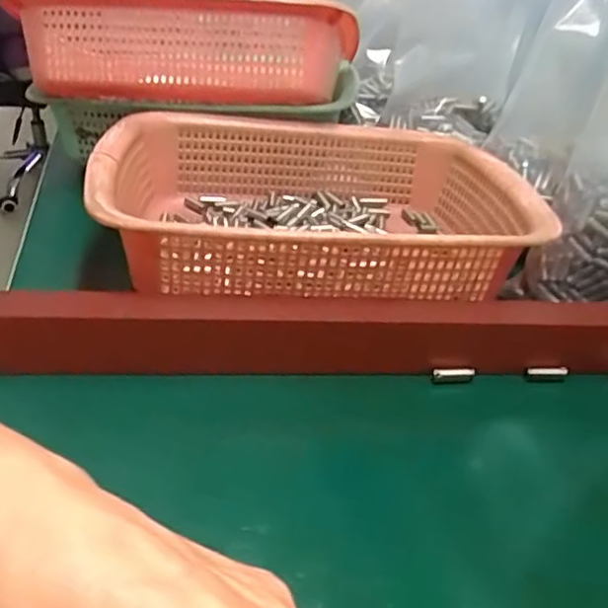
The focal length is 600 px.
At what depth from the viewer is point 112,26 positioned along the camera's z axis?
0.469m

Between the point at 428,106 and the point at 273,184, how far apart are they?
160mm

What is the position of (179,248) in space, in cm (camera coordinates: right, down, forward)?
(-7.1, -3.2, 34.0)

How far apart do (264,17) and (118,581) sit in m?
0.425

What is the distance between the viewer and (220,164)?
512 mm

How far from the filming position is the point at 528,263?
0.425 meters

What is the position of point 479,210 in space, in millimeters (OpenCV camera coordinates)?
(139, -74, 475)

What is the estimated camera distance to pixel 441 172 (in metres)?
0.523

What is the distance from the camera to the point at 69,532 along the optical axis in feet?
0.504

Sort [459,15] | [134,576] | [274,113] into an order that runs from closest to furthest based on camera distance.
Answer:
[134,576]
[274,113]
[459,15]

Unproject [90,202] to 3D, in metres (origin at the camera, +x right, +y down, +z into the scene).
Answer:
(-0.117, -0.056, 0.329)

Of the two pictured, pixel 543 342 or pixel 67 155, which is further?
pixel 67 155

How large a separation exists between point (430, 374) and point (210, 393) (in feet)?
0.423

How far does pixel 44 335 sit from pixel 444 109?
0.400 m

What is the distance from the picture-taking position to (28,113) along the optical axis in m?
2.185

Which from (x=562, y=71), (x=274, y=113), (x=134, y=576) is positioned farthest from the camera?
(x=274, y=113)

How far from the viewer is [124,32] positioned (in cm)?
46.4

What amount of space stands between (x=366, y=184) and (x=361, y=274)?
193 mm

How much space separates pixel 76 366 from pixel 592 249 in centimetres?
31.8

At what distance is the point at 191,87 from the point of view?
49.3 centimetres

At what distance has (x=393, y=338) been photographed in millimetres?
336

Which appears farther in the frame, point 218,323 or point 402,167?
point 402,167

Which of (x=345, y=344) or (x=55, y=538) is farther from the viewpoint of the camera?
(x=345, y=344)
